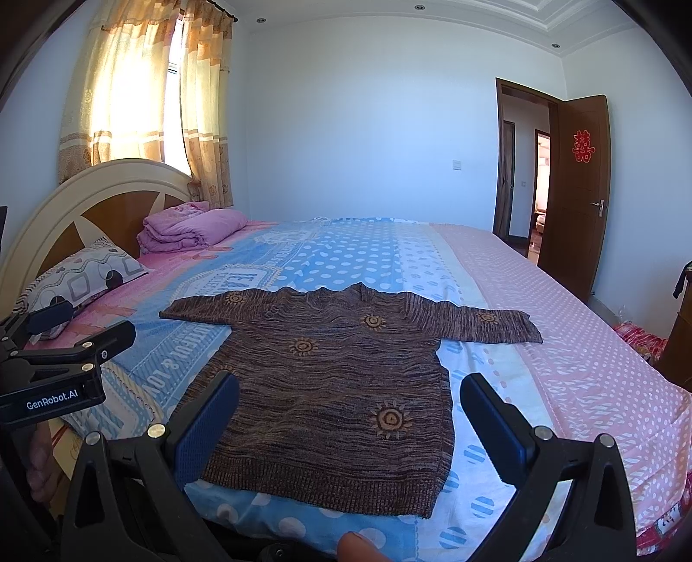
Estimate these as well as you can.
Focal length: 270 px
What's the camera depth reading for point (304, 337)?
About 19.3 inches

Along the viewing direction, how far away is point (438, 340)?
About 18.2 inches

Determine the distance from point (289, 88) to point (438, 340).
About 104.7 inches

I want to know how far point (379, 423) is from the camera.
About 12.4 inches

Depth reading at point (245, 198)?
About 94.2 inches

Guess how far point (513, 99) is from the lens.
About 104.2 inches

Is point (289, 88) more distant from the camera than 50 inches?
Yep

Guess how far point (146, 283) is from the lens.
About 28.7 inches

